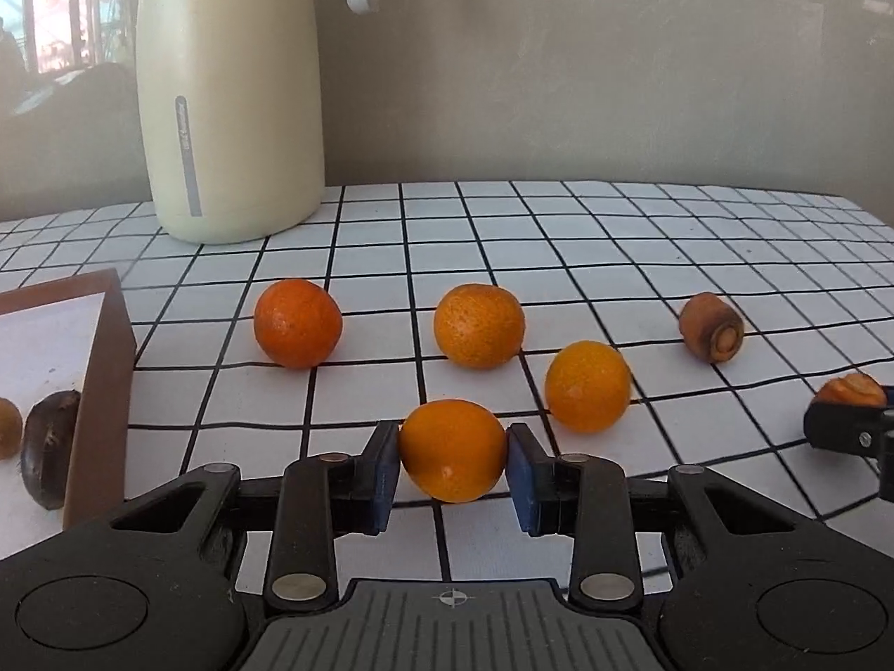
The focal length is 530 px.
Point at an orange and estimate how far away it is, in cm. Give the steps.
Location: (452, 443)
Edge pixels: (452, 399), (452, 502)
Apparent span = 502 - 399 = 103 px
Real span ≈ 2.9 cm
Depth = focal length · real span / apparent span = 530 · 2.9 / 103 = 14.9 cm
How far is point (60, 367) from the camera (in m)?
0.21
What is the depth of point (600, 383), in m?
0.19
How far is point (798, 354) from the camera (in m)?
0.25
